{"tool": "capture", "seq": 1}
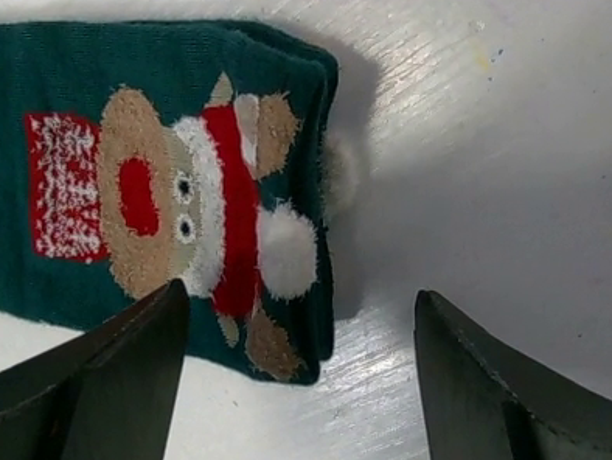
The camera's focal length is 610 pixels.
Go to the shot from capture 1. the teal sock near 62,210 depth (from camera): 17 centimetres
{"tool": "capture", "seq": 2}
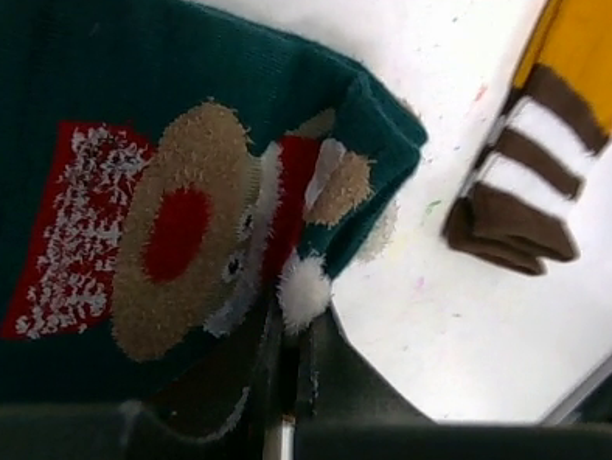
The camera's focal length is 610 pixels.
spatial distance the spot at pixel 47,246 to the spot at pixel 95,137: 2 centimetres
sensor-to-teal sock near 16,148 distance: 10 centimetres
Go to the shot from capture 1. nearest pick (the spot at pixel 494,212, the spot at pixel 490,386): The spot at pixel 490,386
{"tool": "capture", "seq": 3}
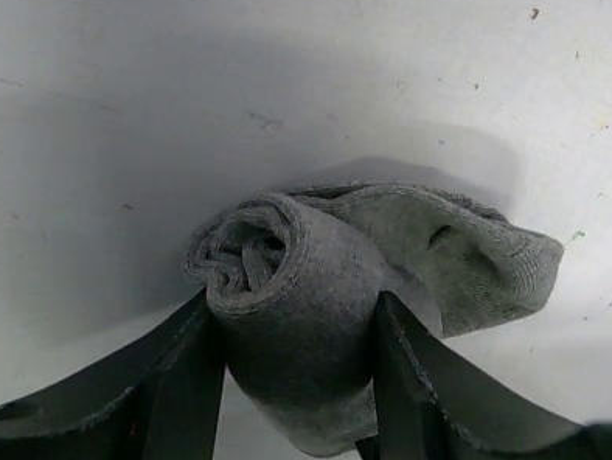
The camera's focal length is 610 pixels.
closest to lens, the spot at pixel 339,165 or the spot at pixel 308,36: The spot at pixel 308,36
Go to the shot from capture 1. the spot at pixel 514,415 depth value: 8 centimetres
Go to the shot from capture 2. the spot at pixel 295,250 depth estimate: 13 centimetres
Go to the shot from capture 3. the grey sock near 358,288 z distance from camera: 13 centimetres
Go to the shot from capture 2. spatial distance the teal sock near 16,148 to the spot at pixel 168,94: 3 centimetres
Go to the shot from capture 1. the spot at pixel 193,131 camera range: 15 centimetres
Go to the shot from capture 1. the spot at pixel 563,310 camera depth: 14 centimetres
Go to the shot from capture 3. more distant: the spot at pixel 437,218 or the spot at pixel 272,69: The spot at pixel 437,218
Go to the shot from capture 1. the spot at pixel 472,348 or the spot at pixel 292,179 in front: The spot at pixel 472,348
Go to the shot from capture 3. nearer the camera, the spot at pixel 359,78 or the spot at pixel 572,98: The spot at pixel 359,78
